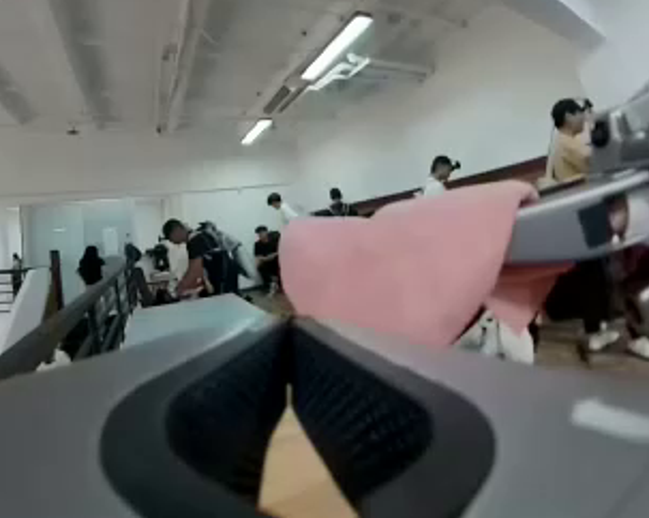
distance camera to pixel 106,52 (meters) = 2.8
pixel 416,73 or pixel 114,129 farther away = pixel 114,129
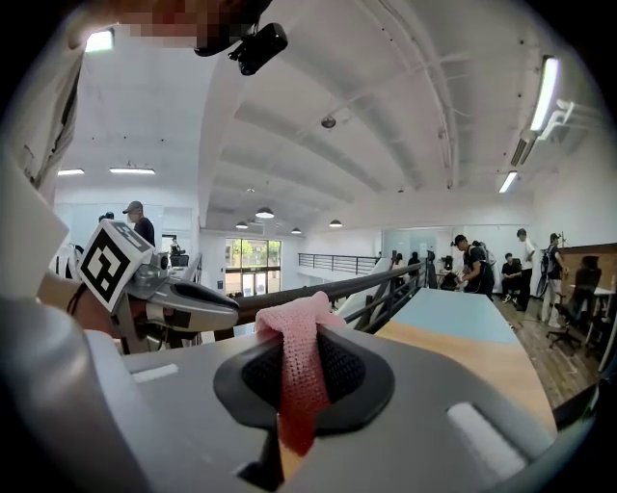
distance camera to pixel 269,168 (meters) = 4.0
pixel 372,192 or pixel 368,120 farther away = pixel 372,192
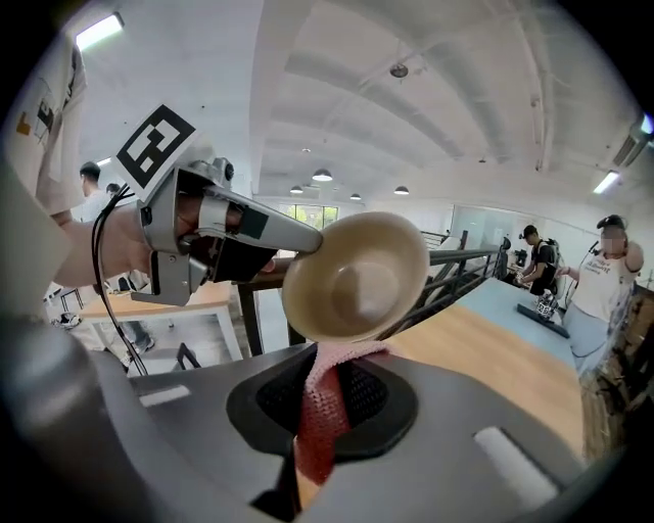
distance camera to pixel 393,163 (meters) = 4.9
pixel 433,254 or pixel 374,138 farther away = pixel 374,138
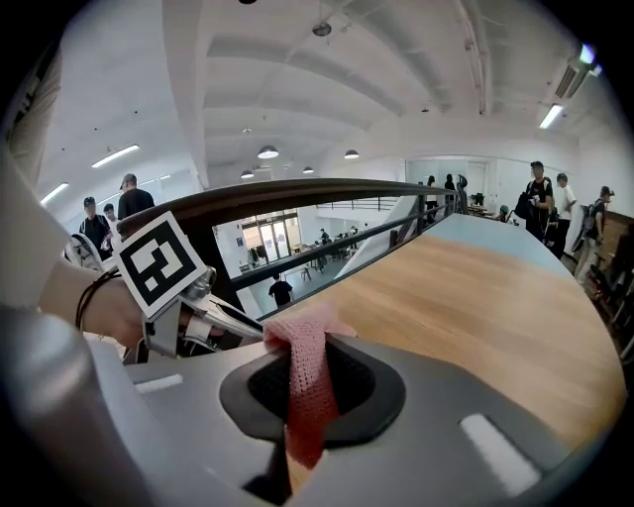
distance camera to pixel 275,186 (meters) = 0.4
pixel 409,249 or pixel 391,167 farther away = pixel 391,167
